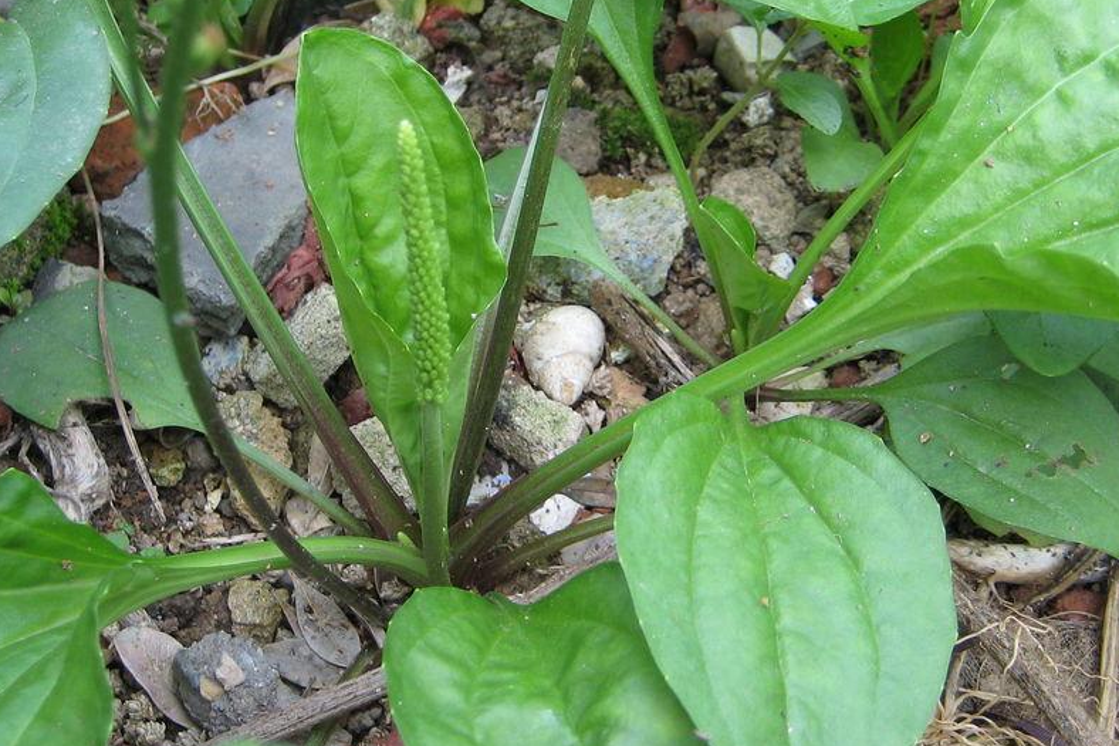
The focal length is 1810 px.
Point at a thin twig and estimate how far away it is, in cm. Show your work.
Pixel: (114, 361)
Edge pixels: (81, 172), (156, 525)
Apparent size = √((156 - 81)² + (525 - 172)²) = 361 px
Physical size ≈ 6.7 cm
Depth = focal length × physical size / apparent size = 1810 × 6.7 / 361 = 33.6 cm
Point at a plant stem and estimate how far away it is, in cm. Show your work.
Pixel: (263, 563)
Edge pixels: (102, 610), (411, 547)
Apparent size = √((411 - 102)² + (610 - 547)²) = 315 px
Physical size ≈ 5.0 cm
Depth = focal length × physical size / apparent size = 1810 × 5.0 / 315 = 28.7 cm
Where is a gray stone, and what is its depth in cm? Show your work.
Pixel: (240, 199)
Edge pixels: (149, 280), (293, 95)
Apparent size = √((293 - 149)² + (280 - 95)²) = 234 px
Physical size ≈ 4.7 cm
Depth = focal length × physical size / apparent size = 1810 × 4.7 / 234 = 36.4 cm
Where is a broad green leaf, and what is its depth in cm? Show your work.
Pixel: (374, 213)
Edge pixels: (355, 31), (446, 442)
Apparent size = √((446 - 355)² + (442 - 31)²) = 421 px
Physical size ≈ 6.9 cm
Depth = focal length × physical size / apparent size = 1810 × 6.9 / 421 = 29.7 cm
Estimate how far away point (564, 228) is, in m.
0.342
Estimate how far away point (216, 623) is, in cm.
32.5
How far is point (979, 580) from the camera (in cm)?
32.9
